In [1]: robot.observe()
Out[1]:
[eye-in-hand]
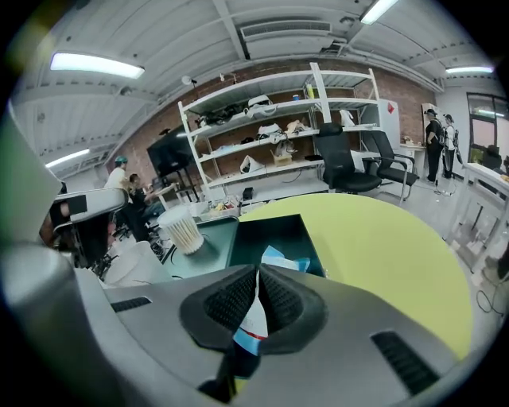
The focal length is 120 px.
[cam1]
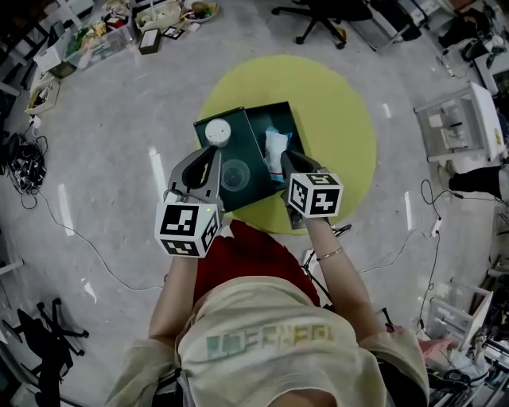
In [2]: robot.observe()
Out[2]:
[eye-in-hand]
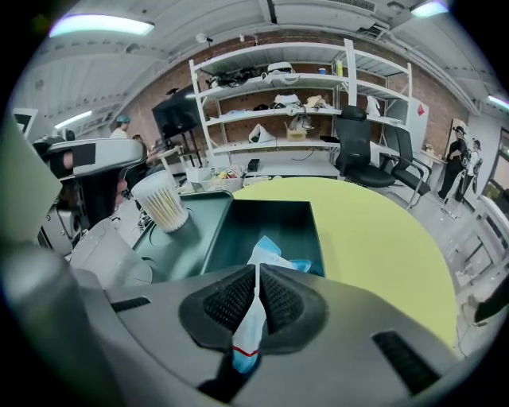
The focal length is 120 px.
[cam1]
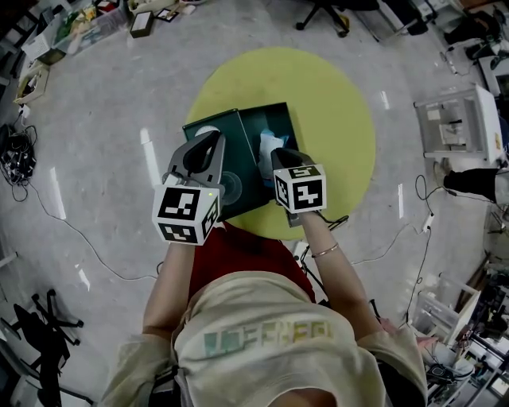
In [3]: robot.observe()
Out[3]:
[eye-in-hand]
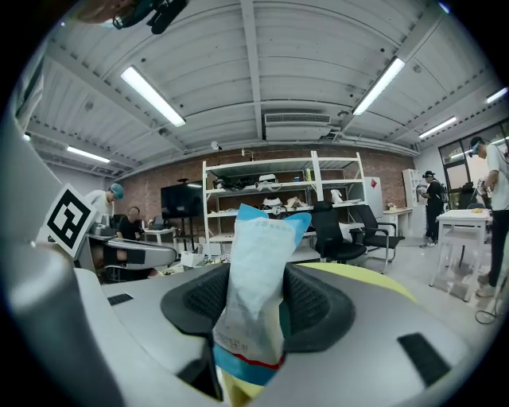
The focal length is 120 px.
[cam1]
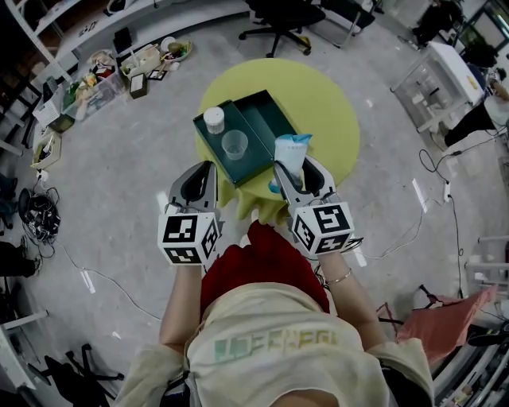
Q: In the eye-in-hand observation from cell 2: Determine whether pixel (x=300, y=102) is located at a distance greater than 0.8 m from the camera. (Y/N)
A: Y
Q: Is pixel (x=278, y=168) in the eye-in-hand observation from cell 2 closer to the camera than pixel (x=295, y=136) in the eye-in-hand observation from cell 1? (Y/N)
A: N
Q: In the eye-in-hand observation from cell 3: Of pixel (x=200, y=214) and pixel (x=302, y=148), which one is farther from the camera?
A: pixel (x=302, y=148)
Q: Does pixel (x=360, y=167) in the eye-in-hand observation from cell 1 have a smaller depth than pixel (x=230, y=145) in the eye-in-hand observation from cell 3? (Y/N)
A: Y
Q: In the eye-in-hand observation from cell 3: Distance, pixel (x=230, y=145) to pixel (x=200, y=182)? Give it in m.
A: 1.19 m
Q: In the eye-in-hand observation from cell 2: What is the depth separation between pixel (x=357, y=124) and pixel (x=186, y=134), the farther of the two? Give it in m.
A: 1.22 m
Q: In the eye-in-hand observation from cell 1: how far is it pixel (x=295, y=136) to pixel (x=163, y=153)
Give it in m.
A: 2.58 m
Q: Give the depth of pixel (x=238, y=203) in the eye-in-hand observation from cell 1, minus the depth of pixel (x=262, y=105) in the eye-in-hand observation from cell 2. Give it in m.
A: 0.53 m
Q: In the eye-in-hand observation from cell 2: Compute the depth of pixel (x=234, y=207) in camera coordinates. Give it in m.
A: 0.23 m
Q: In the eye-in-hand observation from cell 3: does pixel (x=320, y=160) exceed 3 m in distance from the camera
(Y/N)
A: N
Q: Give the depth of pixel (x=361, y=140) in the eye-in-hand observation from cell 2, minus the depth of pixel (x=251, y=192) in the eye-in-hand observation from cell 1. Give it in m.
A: -0.94 m
